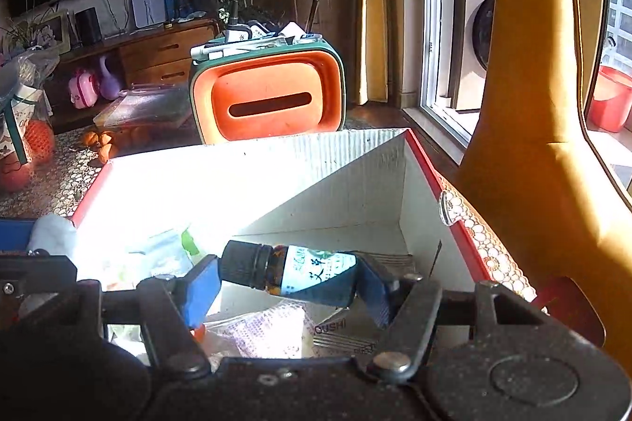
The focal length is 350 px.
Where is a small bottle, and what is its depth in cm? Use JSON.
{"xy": [298, 273], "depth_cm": 13.2}
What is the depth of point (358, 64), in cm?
150.1
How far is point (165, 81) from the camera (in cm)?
163.5
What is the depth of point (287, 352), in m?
0.197
